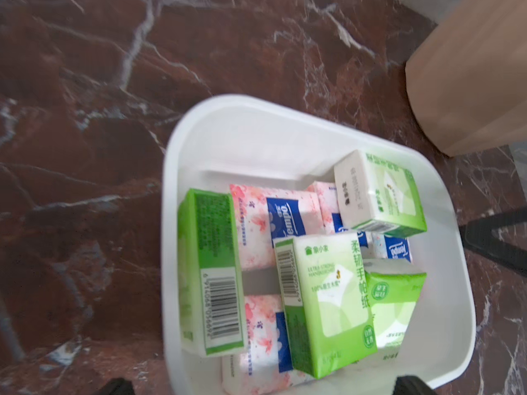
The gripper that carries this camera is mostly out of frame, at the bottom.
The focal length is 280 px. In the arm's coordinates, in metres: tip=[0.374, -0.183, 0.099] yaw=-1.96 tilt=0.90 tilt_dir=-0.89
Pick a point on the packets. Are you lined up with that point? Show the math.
Packets: at (322, 305)
Going straight down, the gripper lands at: (186, 361)
Error right in the picture ~ 0.056 m
Error up in the picture ~ 0.029 m
Picture right, in the arm's axes = (cos(yaw), sin(yaw)) = (cos(-1.96), sin(-1.96)) = (-0.379, -0.925)
Picture up, in the arm's axes = (-sin(yaw), cos(yaw)) = (0.925, -0.379)
Move = error right * picture right + error up * picture up = 0.056 * (-0.379, -0.925) + 0.029 * (0.925, -0.379) = (0.006, -0.063) m
Target = tip + move = (0.374, -0.183) + (0.006, -0.063) = (0.380, -0.246) m
Distance to move = sqrt(0.006**2 + (-0.063)**2) = 0.063 m
Lined up (within 0.02 m)? 0.063 >= 0.02, so no
